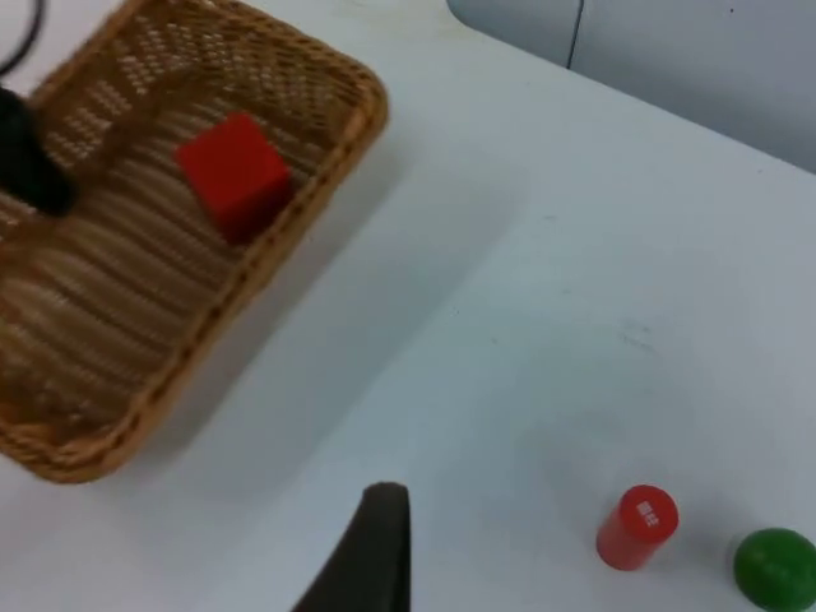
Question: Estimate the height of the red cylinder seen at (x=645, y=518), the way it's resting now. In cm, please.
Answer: about 6.1 centimeters

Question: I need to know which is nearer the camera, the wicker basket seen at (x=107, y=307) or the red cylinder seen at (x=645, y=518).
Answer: the red cylinder

